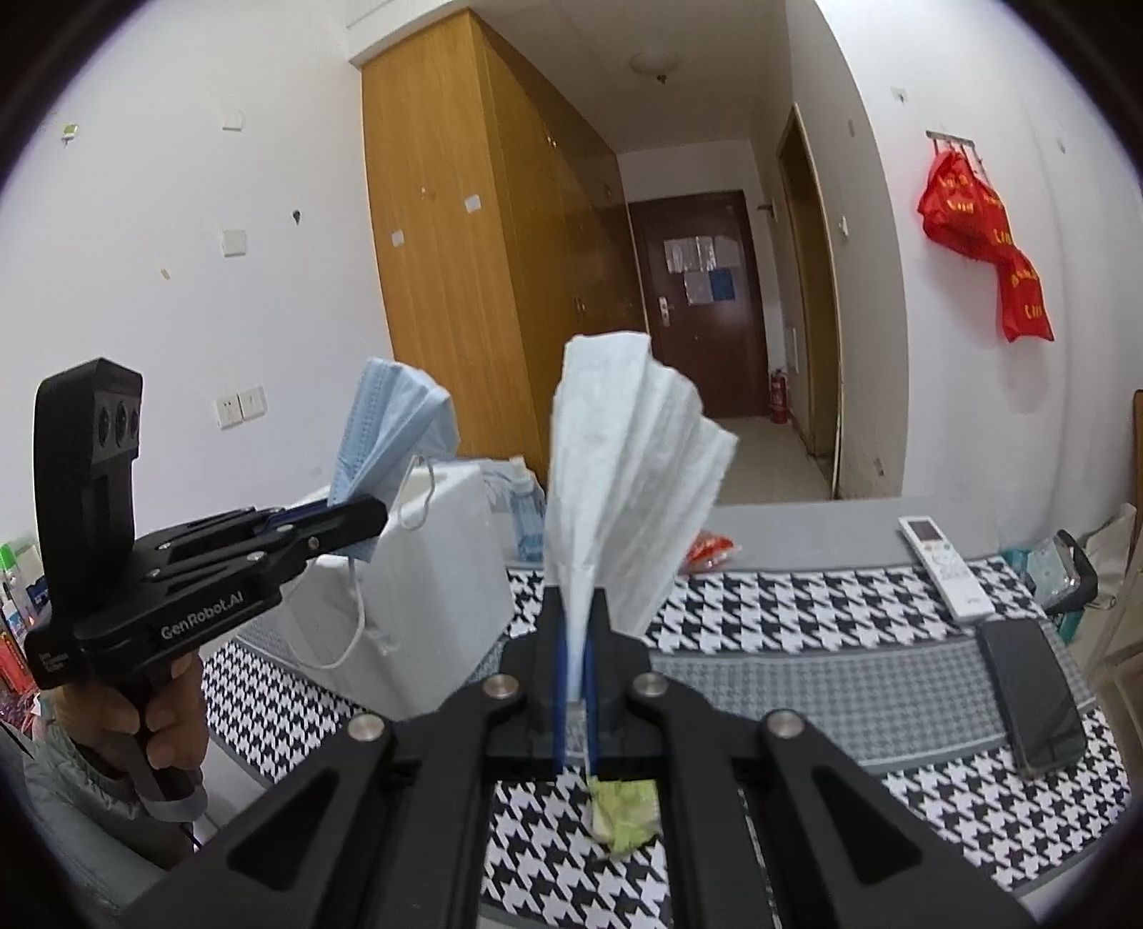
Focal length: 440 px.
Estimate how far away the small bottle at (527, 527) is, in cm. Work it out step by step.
Physical span ≈ 11.8 cm
Edges: (526, 466), (528, 561)
Span in pixels = √((528 - 526)² + (561 - 466)²) = 95 px
Distance = focal length · physical span / span in pixels = 440 · 11.8 / 95 = 54.7 cm
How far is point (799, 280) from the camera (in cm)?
233.0
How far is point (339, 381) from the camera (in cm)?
139.1
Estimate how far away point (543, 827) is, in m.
0.210
